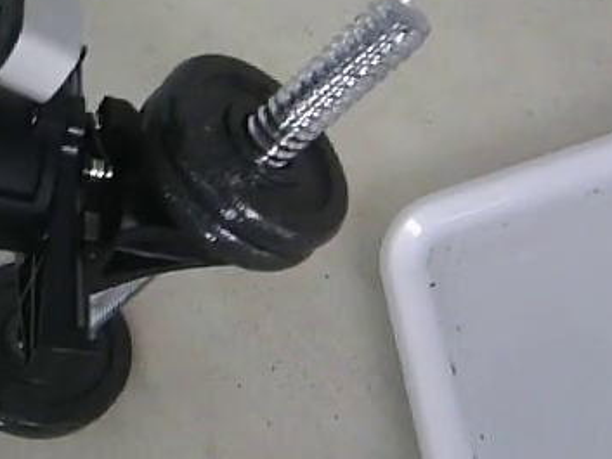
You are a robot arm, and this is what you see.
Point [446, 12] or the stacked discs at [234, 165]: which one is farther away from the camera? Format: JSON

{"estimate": "point [446, 12]"}

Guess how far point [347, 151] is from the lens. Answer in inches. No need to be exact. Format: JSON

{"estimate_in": 18}

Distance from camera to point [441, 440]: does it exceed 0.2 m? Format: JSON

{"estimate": true}

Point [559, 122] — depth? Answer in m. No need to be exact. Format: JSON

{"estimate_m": 0.41}

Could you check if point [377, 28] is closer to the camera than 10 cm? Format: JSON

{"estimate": false}

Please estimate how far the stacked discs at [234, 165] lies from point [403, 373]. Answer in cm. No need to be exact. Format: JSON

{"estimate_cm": 15}

